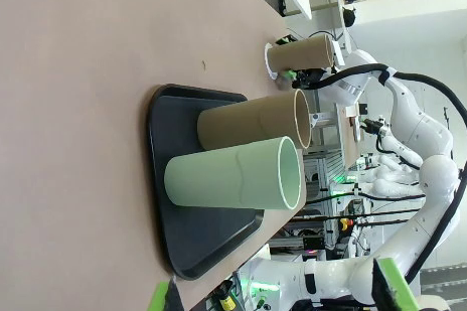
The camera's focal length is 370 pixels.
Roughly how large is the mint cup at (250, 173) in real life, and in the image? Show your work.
Actual size ≈ 16.9 cm
Edges: (164, 173), (300, 173)
Apparent size = 300 - 164 = 136 px
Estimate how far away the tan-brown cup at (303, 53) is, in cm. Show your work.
Actual size ≈ 17.3 cm
Edges: (268, 60), (332, 49)
Apparent size = sqrt((332 - 268)^2 + (60 - 49)^2) = 65 px
Depth = focal length * actual size / apparent size = 370 * 17.3 / 65 = 98.5 cm
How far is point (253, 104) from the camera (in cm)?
50.5
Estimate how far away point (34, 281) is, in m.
0.235
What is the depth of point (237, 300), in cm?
85.8
